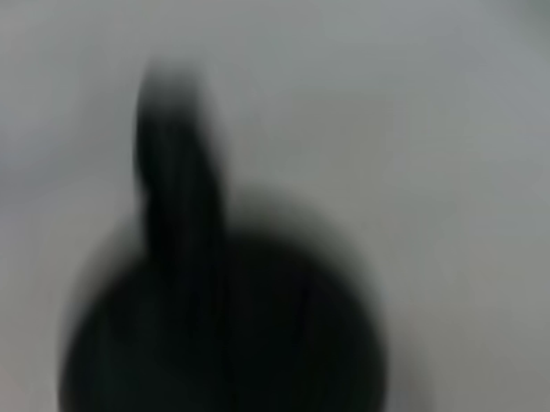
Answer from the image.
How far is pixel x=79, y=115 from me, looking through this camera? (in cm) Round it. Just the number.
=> 53
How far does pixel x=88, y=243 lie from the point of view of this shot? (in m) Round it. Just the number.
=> 0.45
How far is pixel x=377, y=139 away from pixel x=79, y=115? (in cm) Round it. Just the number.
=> 19
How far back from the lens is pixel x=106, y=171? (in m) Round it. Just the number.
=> 0.49
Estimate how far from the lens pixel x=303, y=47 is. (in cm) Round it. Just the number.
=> 55
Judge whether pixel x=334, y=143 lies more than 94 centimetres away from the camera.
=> No.
